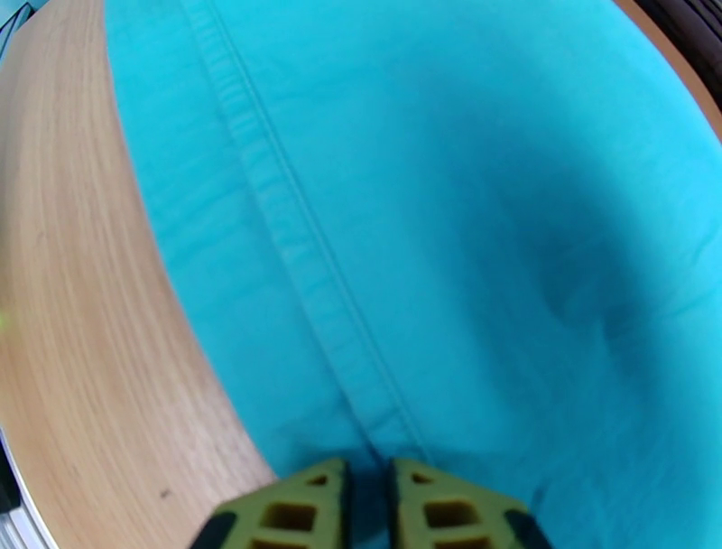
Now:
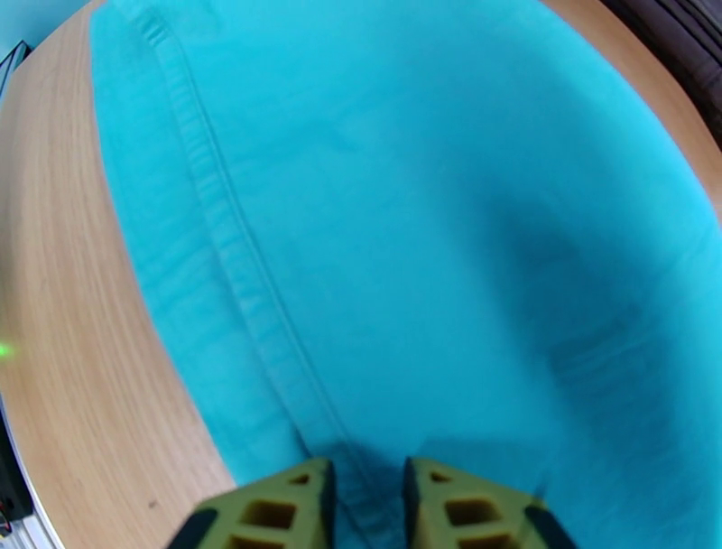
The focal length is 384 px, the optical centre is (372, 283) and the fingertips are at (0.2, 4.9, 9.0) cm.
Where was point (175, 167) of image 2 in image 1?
[202, 106]
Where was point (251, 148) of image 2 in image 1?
[292, 88]
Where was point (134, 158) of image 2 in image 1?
[153, 99]
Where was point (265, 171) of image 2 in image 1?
[310, 111]
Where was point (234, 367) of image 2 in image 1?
[271, 325]
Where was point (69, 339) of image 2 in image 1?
[67, 298]
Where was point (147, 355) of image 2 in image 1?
[162, 313]
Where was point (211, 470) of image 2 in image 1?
[241, 450]
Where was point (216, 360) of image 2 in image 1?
[248, 317]
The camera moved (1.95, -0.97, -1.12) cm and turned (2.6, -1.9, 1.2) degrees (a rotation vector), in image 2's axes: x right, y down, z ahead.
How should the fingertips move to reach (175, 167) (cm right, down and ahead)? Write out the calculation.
Match in image 1: (202, 106)
Lens distortion: too large to triangulate
Depth ≈ 12.3 cm
Right of the camera ≈ -7.4 cm
Down from the camera ≈ -4.3 cm
From the fingertips = (right, down, depth) - fingertips = (-7.4, -4.3, 12.3) - (0.2, 4.9, 9.0) = (-7.6, -9.2, 3.3) cm
Between the fingers? no
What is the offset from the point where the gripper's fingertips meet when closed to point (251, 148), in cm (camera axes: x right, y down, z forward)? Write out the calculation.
Match in image 1: (292, 88)
Lens distortion: small
With the camera's turn undone = (292, 88) rotated by (-2.6, 1.9, -1.2) degrees = (303, 112)
Shift in x = 303 - 251 = 52 px
Pixels from centre = 303 - 372 = -69 px
Depth = (focal length × move right - pixels from centre × move ahead) / shift = (384 × 1.95 - (-69) × (-1.12)) / 52 = (748.8 - 77.28) / 52 = 671.52 / 52 = 12.9 cm
Right of the camera ≈ -4.5 cm
Down from the camera ≈ -5.0 cm
From the fingertips = (right, down, depth) - fingertips = (-4.5, -5.0, 12.9) - (0.2, 4.9, 9.0) = (-4.7, -9.9, 3.9) cm
Between the fingers? no
